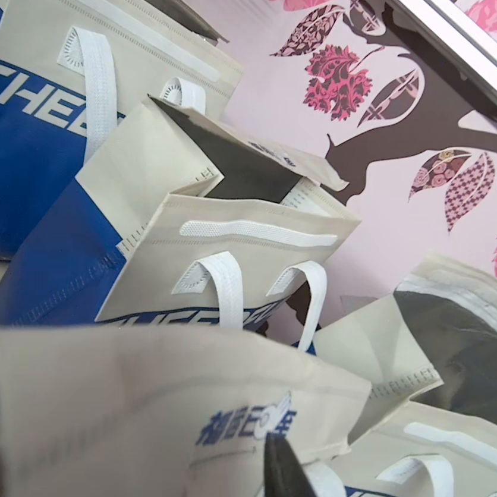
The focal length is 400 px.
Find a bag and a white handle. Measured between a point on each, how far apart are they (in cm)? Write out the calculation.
Bag: at (196, 221), depth ≈ 21.7 cm
White handle: at (311, 270), depth ≈ 27.9 cm
Difference across the image ≈ 8.2 cm
Depth difference = 27.9 − 21.7 = 6.2 cm
Distance = √(difference across the image² + depth difference²) = √(8.2² + 6.2²) = 10.3 cm
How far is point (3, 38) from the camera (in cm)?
26.3
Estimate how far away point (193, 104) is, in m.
0.327
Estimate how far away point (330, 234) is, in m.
0.284
